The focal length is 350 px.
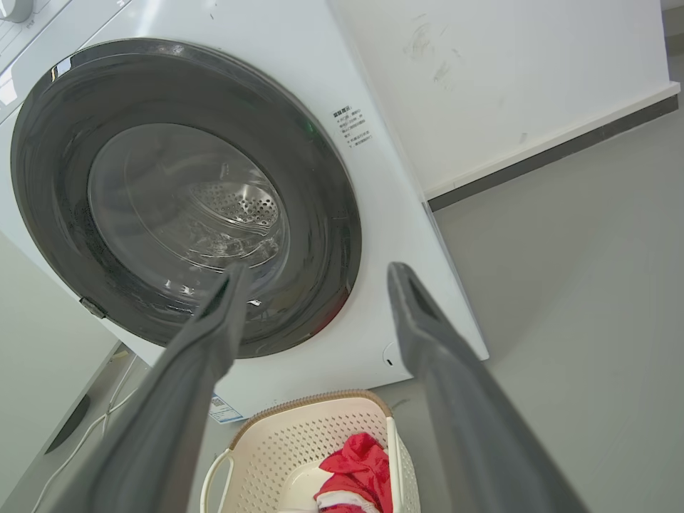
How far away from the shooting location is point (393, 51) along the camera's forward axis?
890 millimetres

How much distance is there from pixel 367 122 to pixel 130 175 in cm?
34.6

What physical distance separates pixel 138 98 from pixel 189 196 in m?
0.166

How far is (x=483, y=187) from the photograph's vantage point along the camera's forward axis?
3.543 feet

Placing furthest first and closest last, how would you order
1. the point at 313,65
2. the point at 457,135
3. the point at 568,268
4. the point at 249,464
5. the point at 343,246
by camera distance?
the point at 457,135
the point at 568,268
the point at 249,464
the point at 343,246
the point at 313,65

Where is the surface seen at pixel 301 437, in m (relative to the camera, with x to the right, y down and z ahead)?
(-0.075, 0.331, 0.636)

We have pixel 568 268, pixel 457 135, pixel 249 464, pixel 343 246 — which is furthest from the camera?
pixel 457 135

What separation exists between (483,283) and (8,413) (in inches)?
55.81

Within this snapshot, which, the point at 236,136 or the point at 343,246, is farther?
the point at 343,246

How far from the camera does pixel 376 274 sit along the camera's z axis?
537 millimetres

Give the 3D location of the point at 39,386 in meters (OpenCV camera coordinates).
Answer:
(-1.003, 0.434, 1.058)

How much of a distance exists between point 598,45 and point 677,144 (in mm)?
302

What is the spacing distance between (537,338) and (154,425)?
72.7 cm

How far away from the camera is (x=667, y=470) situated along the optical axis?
0.444m

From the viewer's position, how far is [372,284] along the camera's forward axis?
550 millimetres

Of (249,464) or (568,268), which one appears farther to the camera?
(568,268)

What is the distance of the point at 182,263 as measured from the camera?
0.596 m

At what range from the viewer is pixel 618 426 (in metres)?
0.505

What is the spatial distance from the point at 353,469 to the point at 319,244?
1.187 ft

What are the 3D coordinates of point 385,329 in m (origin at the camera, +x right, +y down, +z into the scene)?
(0.072, 0.124, 0.605)

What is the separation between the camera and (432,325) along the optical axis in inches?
3.50

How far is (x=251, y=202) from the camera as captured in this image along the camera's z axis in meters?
0.530

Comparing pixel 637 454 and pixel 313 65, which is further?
pixel 637 454
